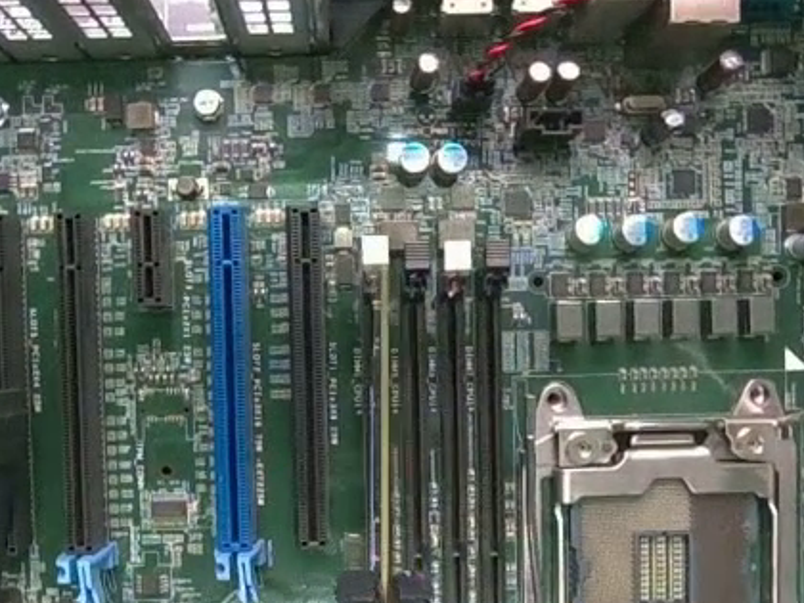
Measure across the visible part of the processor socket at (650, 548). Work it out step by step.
True size ≈ 7.6 cm
Edge pixels: (525, 551), (796, 545)
Size in the image = sqrt((796 - 525)^2 + (551 - 545)^2) = 271 px
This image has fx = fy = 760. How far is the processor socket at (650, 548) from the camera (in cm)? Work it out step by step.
Distance = focal length * true size / size in the image = 760 * 7.6 / 271 = 21.3 cm
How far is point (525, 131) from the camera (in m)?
0.194
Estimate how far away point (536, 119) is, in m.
0.196
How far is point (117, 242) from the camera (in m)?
0.205
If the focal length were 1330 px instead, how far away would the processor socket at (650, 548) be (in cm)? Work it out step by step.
Distance = focal length * true size / size in the image = 1330 * 7.6 / 271 = 37.3 cm
